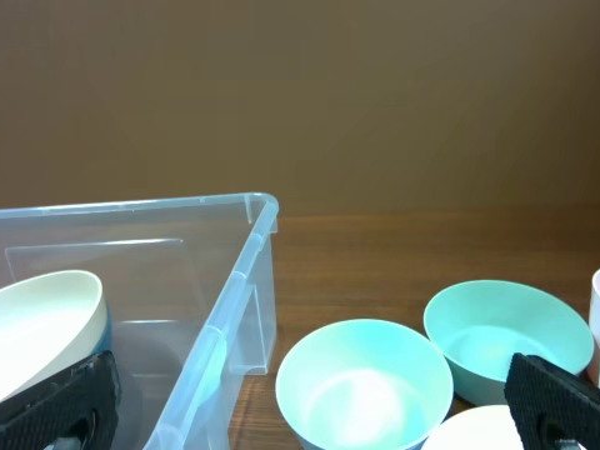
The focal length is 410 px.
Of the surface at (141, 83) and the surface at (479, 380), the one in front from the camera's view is the surface at (479, 380).
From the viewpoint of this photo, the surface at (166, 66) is 0.571 m away.
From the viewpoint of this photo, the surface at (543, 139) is 0.542 m away.
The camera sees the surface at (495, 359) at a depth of 0.329 m.
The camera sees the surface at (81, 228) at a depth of 0.393 m.
